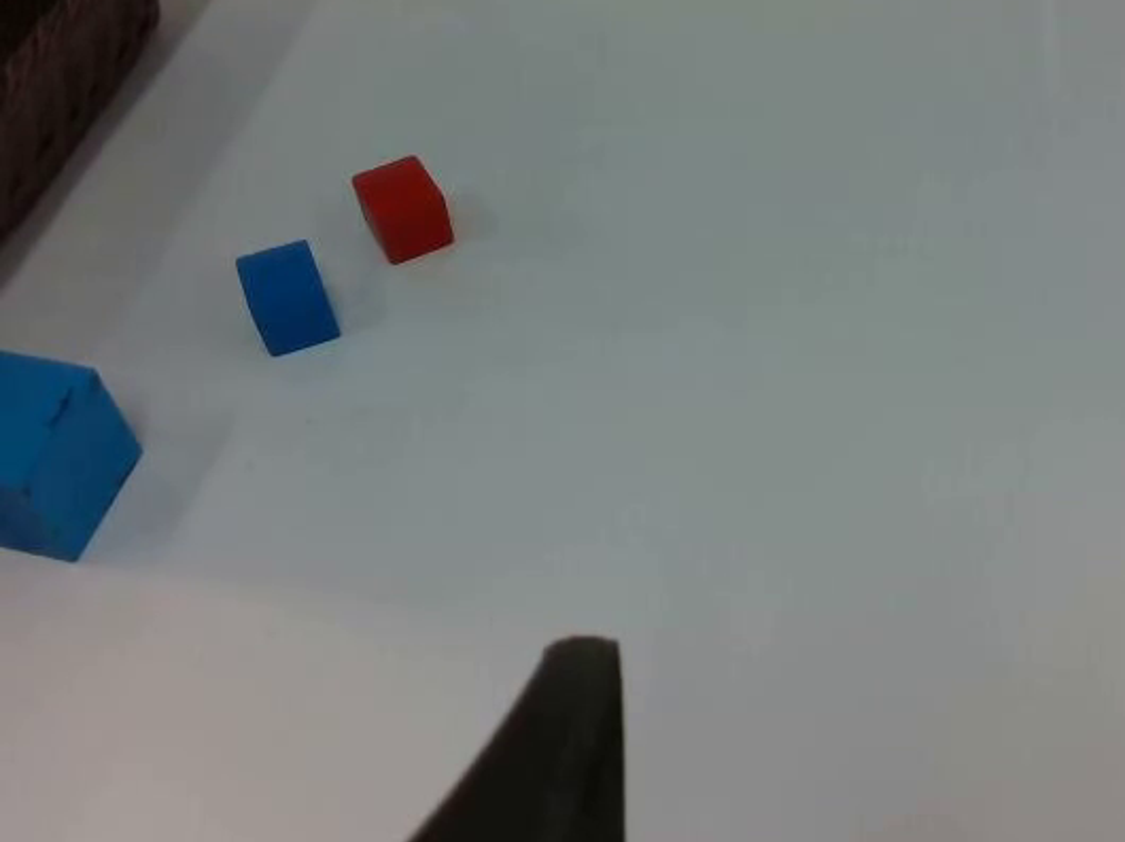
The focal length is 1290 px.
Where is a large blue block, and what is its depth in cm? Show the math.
Pixel: (54, 457)
Endpoints: (71, 363), (71, 560)
Span in the image = 560 - 363 = 197 px
Real span ≈ 6.8 cm
Depth = focal length * real span / span in the image = 1290 * 6.8 / 197 = 44.5 cm
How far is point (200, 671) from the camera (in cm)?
42.4
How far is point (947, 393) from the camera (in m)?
0.492
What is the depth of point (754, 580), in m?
0.441
